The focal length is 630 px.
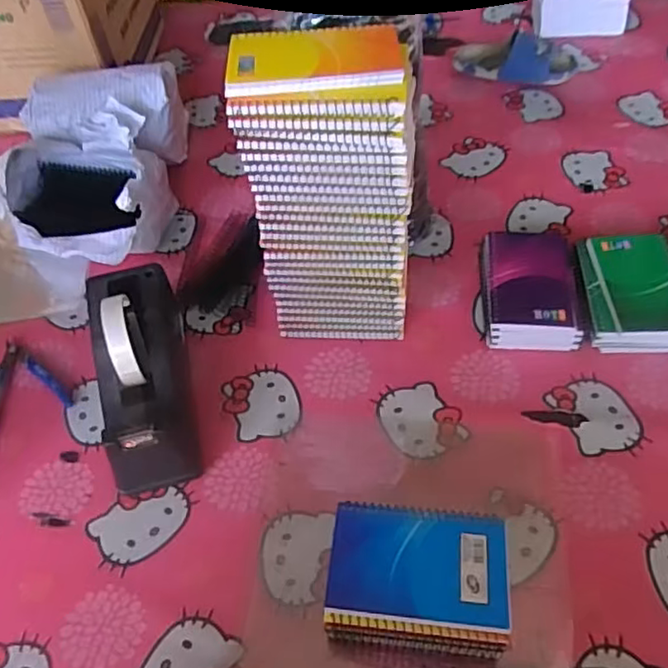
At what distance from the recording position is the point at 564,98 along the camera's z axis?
3.039 ft

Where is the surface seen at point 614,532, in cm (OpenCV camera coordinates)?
(23.8, 16.8, 53.5)

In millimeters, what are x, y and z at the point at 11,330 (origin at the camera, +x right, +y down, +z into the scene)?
(-367, -4, 717)

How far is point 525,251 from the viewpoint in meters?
0.678

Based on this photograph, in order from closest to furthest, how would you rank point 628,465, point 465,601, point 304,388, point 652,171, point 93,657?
point 465,601, point 93,657, point 628,465, point 304,388, point 652,171

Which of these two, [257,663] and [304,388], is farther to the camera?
[304,388]

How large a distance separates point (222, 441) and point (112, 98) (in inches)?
18.05

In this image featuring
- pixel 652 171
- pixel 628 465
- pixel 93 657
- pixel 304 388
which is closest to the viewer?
pixel 93 657

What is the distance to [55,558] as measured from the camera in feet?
1.805

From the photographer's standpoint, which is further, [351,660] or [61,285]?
[61,285]

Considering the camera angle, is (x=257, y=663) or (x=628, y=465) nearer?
(x=257, y=663)

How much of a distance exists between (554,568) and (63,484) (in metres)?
0.446

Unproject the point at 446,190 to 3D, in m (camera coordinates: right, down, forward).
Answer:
(0.147, -0.186, 0.820)

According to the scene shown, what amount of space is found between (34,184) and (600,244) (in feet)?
2.241

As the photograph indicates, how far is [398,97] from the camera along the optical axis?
449mm

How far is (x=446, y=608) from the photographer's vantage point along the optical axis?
450 millimetres

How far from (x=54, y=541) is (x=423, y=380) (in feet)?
1.227

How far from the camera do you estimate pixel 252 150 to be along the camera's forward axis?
500 mm

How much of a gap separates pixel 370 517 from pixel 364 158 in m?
0.281

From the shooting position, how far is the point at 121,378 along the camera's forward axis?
559 millimetres

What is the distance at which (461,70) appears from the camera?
97.4 cm

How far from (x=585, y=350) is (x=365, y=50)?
1.229 feet

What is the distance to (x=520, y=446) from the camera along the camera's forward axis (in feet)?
1.926
